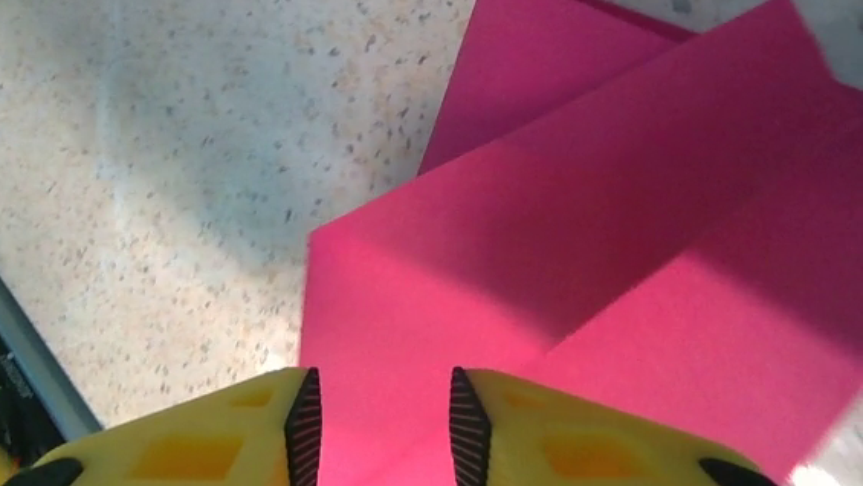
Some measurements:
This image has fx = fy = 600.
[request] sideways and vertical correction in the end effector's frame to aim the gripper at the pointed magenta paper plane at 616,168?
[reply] right: 0.042 m, up: 0.025 m
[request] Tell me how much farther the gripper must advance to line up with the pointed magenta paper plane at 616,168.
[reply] roughly 0.030 m
